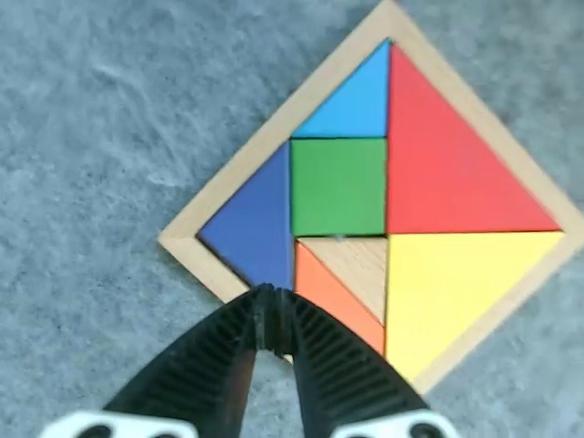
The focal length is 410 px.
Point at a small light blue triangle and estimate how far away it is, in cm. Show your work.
Pixel: (357, 99)
Opposite edges: (339, 87), (385, 133)
Span in the image = √((385 − 339)² + (133 − 87)²) = 65 px
Physical span ≈ 2.4 cm
Depth = focal length × physical span ÷ span in the image = 410 × 2.4 ÷ 65 = 15.1 cm
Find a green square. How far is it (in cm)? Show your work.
Pixel: (338, 186)
Opposite edges: (290, 187), (386, 187)
Span in the image = 386 − 290 = 96 px
Physical span ≈ 3.5 cm
Depth = focal length × physical span ÷ span in the image = 410 × 3.5 ÷ 96 = 14.9 cm
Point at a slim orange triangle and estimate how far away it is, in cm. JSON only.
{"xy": [333, 297], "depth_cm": 15.7}
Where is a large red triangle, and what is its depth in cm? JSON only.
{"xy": [447, 164], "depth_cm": 15.3}
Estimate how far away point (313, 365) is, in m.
0.09
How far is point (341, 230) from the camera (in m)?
0.15
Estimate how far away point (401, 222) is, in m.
0.15
